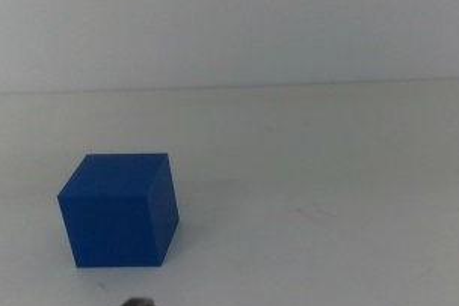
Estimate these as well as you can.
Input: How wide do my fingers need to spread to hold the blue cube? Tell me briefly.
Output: About 7.1cm.
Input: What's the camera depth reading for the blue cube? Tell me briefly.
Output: Looks like 38.7cm.
